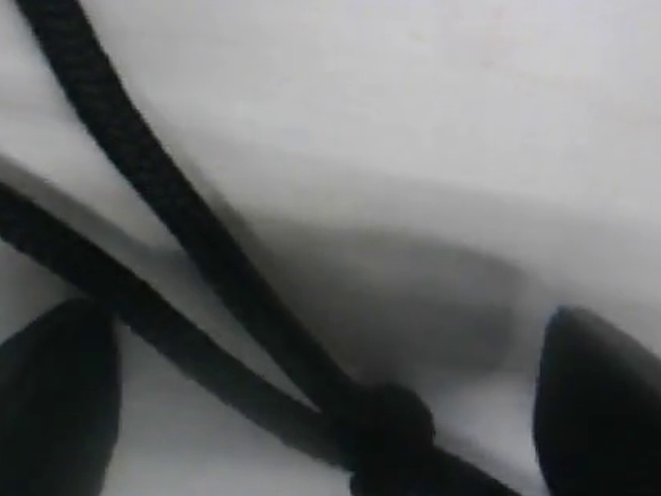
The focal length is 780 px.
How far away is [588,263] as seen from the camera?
12.9 centimetres

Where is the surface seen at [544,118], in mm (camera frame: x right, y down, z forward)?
(32, -20, 117)

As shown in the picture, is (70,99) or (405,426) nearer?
(70,99)

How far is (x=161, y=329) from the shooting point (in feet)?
0.385

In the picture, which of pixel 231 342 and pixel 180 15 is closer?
pixel 180 15

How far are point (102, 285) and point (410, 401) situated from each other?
0.172 feet

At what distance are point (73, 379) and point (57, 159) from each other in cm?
3.0

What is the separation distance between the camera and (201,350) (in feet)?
0.395

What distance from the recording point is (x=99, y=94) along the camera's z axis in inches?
4.06

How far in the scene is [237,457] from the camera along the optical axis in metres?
0.135

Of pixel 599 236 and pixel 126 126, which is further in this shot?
pixel 599 236

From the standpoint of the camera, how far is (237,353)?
0.127 metres

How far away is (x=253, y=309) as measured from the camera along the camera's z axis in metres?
0.119

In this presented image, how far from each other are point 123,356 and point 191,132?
3.8cm

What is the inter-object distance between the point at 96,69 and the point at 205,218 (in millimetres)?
26

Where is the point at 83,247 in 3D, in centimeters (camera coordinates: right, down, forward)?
(-3.5, 0.0, 11.0)

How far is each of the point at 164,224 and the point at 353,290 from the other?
0.031 metres

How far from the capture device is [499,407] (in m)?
0.139

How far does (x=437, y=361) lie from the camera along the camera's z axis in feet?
0.438

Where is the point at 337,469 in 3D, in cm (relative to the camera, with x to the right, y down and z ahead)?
(0.1, 3.8, 14.0)

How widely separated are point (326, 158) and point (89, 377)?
45mm
